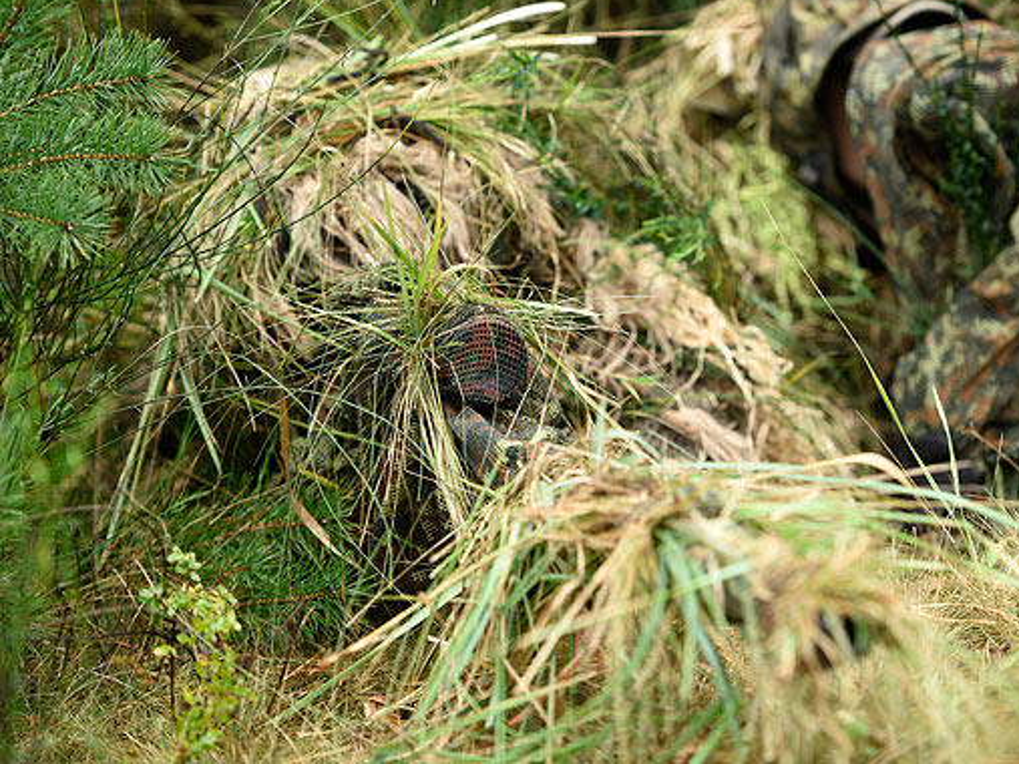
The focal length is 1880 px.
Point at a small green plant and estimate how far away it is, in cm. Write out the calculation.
Position in the image: (201, 646)
Edge pixels: (181, 549), (214, 748)
Size in the image = √((214 − 181)² + (748 − 549)²) = 202 px
Actual size ≈ 15.5 cm
Depth = focal length × actual size / size in the image = 1880 × 15.5 / 202 = 144.3 cm
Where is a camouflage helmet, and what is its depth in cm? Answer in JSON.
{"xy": [835, 1], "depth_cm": 215.7}
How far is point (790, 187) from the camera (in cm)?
236.6
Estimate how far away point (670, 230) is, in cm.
202.6
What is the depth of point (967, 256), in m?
2.009
